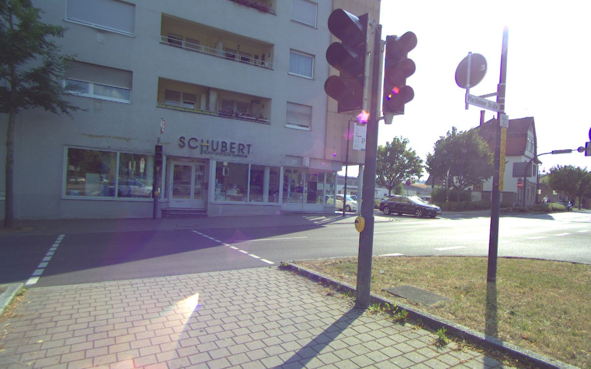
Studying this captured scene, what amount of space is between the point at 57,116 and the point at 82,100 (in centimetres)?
109

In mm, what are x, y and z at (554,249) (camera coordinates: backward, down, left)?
(-9251, 1769, -7257)

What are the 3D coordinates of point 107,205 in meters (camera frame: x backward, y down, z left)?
(-14.06, 0.85, 8.00)

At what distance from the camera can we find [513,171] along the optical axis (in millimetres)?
36846

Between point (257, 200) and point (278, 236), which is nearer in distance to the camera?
point (278, 236)

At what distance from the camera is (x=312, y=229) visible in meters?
13.0

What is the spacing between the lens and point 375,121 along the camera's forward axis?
14.0 feet

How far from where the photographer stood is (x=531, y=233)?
1329cm

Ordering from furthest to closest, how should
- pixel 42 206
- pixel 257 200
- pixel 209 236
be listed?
pixel 257 200, pixel 42 206, pixel 209 236

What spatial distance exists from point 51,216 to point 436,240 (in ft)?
47.3

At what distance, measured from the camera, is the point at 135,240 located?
9297mm

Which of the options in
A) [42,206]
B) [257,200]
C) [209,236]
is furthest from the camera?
[257,200]

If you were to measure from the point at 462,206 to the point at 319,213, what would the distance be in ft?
77.3

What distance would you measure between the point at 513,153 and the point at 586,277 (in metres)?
43.6

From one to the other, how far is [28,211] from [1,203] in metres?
0.88

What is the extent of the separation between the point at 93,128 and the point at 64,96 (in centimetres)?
151

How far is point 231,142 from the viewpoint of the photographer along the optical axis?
54.2 feet

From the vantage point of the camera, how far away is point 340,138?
19.4m

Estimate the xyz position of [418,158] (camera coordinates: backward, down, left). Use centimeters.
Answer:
(-3565, -269, -1321)

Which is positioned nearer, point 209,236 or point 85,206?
point 209,236

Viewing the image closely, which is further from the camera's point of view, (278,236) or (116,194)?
(116,194)

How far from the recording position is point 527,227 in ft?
51.6

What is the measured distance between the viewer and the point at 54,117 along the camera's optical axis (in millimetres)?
13161
